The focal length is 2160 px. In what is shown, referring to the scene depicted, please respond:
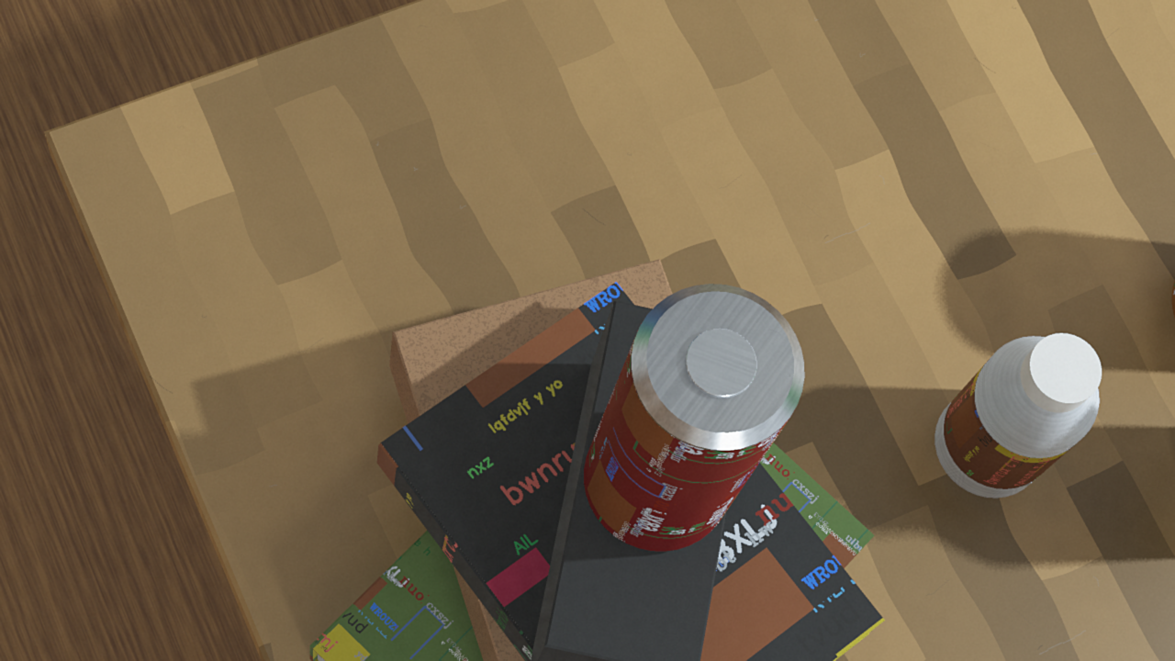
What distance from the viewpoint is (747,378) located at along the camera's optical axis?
0.65 m

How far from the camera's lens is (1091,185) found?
1031mm

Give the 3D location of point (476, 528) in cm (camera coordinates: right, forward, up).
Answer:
(-4.3, 83.6, -7.7)

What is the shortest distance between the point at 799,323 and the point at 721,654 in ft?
0.68

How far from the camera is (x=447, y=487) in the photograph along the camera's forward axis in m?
0.84

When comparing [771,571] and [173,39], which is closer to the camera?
[771,571]

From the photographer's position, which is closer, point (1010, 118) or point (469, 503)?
point (469, 503)

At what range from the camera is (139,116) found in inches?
38.81

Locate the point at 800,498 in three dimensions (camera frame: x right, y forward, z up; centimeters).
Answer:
(9.2, 93.1, -7.3)

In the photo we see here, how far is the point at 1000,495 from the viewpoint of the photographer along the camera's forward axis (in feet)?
3.17

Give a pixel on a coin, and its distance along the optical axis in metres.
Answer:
(721, 363), 0.646 metres

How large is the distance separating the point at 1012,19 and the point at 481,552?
409 mm

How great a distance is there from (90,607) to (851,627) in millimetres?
954

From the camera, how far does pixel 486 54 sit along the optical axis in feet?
3.34

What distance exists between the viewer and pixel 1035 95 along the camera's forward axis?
1044mm

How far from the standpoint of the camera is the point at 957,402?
946 mm

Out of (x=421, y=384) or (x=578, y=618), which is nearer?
(x=578, y=618)

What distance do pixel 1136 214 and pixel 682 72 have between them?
0.23 m

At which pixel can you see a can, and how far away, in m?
(683, 432), 0.642 m
